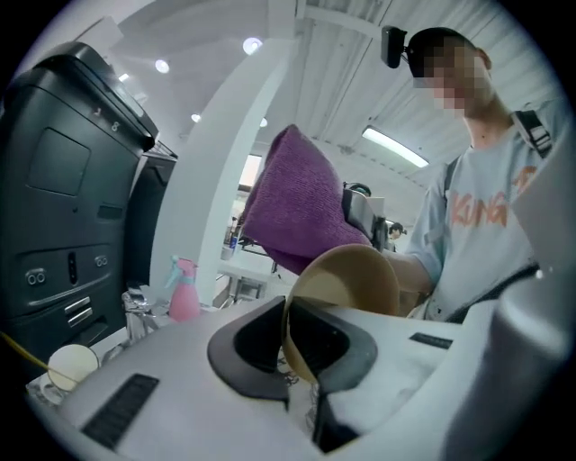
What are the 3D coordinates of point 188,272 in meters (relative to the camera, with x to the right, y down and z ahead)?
(-0.232, 0.100, 0.274)

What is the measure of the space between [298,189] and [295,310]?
0.086 metres

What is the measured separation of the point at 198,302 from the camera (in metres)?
0.289

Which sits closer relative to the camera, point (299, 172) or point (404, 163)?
point (299, 172)

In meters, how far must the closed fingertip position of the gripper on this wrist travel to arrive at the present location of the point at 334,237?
0.059

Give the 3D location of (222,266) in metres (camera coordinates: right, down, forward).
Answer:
(-0.452, 0.261, 0.896)

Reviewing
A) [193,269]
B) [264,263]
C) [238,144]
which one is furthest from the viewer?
[264,263]

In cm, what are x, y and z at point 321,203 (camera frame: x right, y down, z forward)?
(2.3, -1.7, 8.5)

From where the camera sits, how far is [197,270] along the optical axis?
0.437 m

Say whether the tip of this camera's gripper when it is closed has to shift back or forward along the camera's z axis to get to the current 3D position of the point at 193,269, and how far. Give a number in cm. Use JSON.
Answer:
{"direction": "forward", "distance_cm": 17.7}

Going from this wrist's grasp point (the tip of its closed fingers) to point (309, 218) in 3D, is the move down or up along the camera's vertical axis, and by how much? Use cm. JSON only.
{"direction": "up", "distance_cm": 6.1}

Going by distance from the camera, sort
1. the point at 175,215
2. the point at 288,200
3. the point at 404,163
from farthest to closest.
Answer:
the point at 404,163 > the point at 175,215 > the point at 288,200

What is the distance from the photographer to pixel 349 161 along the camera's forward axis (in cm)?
250.8

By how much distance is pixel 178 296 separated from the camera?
10.04 inches

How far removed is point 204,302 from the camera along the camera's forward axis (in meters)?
0.529

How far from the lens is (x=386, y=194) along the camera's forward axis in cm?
261.3

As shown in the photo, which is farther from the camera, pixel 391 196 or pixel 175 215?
pixel 391 196

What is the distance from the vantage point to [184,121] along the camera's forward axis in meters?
3.401

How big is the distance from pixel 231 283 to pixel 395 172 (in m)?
3.789

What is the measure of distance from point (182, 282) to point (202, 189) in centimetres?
34.1

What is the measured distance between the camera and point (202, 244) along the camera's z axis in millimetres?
443

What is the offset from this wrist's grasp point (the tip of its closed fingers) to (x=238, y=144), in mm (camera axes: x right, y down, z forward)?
(-216, -421, 399)

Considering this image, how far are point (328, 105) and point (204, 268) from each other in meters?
2.279

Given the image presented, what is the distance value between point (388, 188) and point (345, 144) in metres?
1.442

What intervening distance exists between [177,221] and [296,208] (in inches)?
21.87

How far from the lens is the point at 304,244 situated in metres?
0.086

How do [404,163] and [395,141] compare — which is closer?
[395,141]
